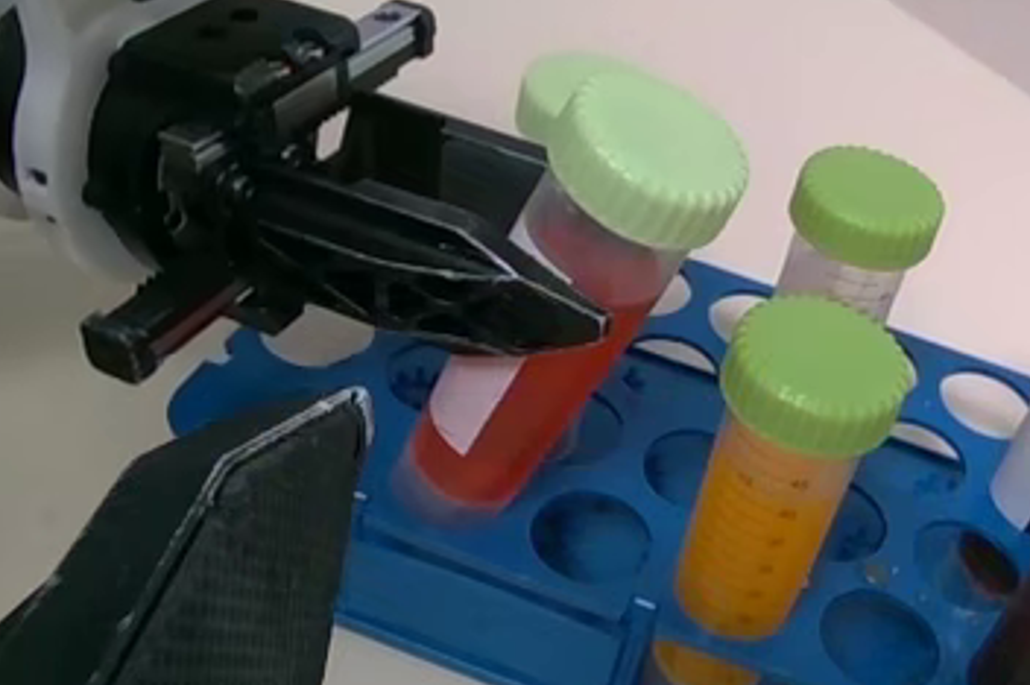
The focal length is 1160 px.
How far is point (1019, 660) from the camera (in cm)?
23.9
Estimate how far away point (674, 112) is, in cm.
21.4
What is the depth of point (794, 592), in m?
0.244
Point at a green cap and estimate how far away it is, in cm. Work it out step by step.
Pixel: (817, 382)
Edge pixels: (734, 340), (896, 414)
Size in pixels = √((896 − 734)² + (414 − 340)²) = 178 px
Physical size ≈ 3.2 cm
Distance = focal length × physical size ÷ size in pixels = 1160 × 3.2 ÷ 178 = 20.9 cm
